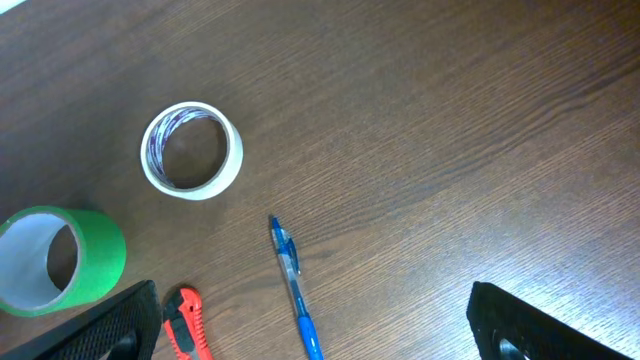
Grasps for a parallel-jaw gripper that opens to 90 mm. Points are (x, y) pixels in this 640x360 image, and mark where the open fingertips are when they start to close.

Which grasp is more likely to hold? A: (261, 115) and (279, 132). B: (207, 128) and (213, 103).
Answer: B

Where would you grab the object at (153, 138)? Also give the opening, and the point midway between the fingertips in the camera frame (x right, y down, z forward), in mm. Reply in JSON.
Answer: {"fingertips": [[165, 203], [182, 175]], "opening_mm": 30, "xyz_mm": [-137, 10, 310]}

